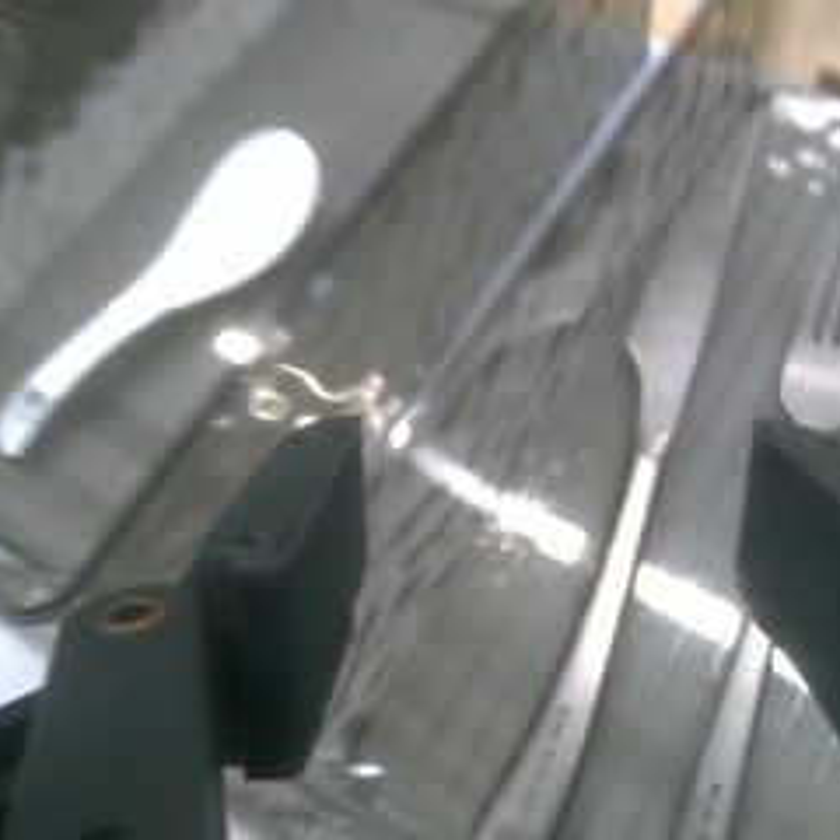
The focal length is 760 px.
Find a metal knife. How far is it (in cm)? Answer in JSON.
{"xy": [670, 348], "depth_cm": 22.6}
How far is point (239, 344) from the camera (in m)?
0.246
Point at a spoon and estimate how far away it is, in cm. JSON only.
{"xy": [180, 264], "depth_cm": 24.3}
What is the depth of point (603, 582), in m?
0.199
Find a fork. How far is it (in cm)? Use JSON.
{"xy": [827, 351], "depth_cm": 21.8}
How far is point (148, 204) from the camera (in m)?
0.276
